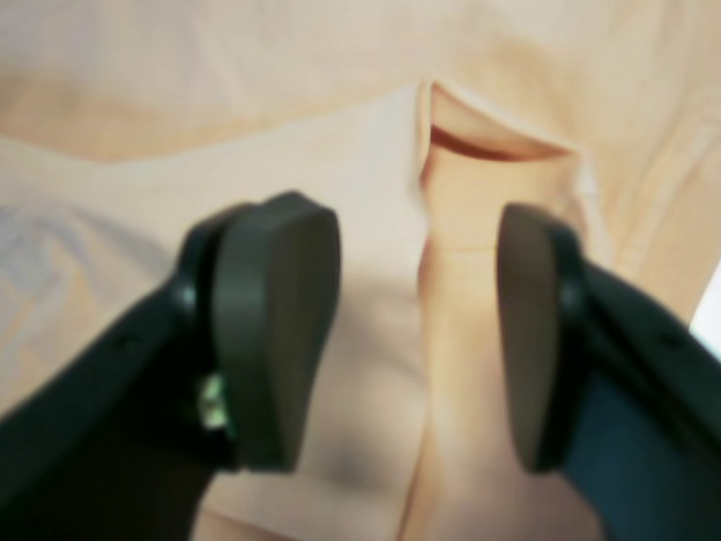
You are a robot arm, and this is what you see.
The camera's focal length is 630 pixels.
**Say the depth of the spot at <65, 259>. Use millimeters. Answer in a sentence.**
The spot at <65, 259> lies at roughly 225 mm from the camera.

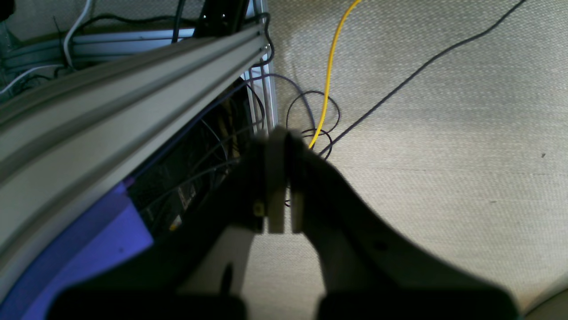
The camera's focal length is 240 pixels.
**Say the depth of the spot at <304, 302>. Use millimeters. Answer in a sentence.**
The spot at <304, 302> lies at roughly 1292 mm from the camera.

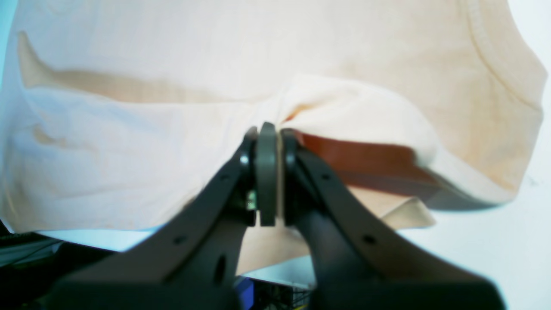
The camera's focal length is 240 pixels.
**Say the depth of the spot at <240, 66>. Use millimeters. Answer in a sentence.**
The spot at <240, 66> lies at roughly 211 mm from the camera.

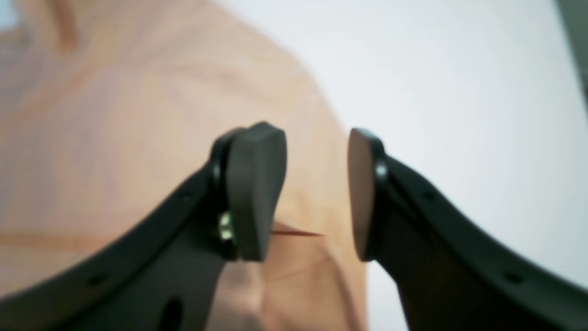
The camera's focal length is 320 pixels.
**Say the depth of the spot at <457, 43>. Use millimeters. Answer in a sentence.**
The spot at <457, 43> lies at roughly 285 mm from the camera.

